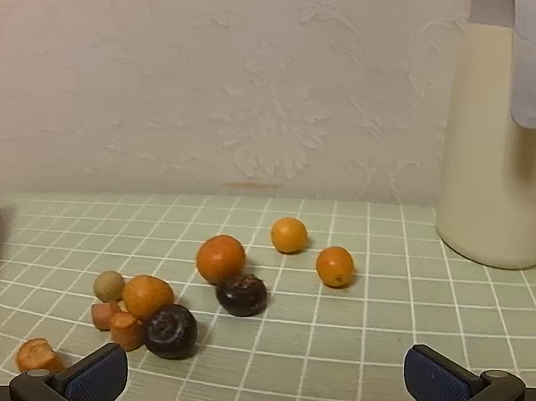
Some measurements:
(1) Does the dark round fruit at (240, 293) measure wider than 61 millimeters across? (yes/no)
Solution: no
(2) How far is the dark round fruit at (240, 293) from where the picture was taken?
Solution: The camera sees the dark round fruit at (240, 293) at a depth of 31.7 centimeters.
